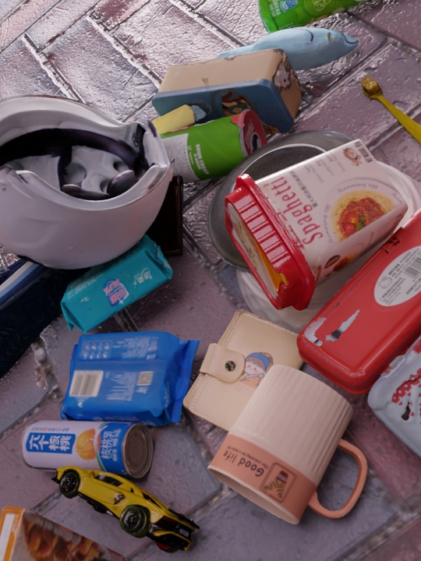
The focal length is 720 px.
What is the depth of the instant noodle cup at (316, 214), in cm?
62.4
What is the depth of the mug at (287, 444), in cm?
59.7
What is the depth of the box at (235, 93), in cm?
87.6
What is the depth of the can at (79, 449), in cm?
72.7
